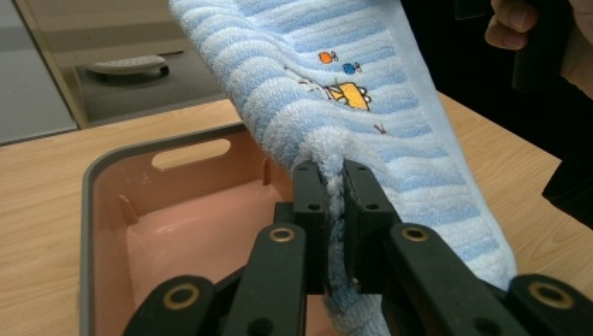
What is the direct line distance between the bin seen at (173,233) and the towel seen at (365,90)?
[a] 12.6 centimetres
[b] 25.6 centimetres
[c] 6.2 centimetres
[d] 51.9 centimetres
b
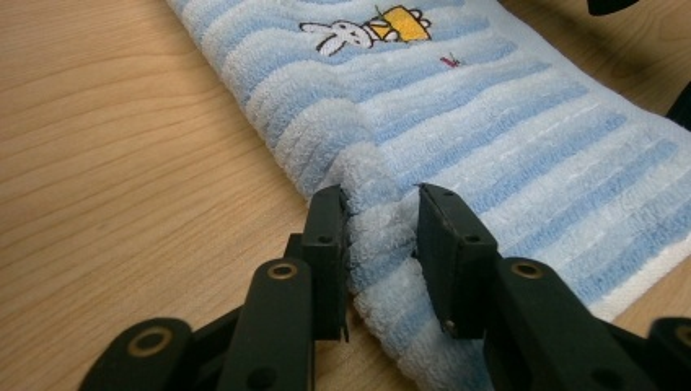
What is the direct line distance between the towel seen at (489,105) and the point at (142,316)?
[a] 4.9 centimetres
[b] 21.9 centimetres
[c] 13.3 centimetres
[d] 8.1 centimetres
c
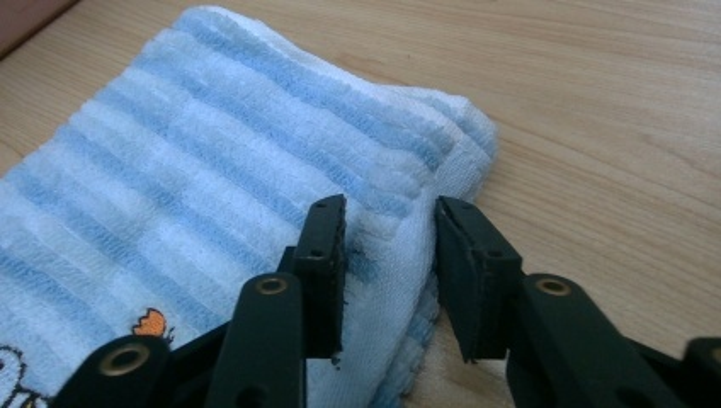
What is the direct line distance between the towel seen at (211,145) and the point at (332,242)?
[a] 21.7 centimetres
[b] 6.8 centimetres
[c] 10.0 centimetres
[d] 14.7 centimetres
b
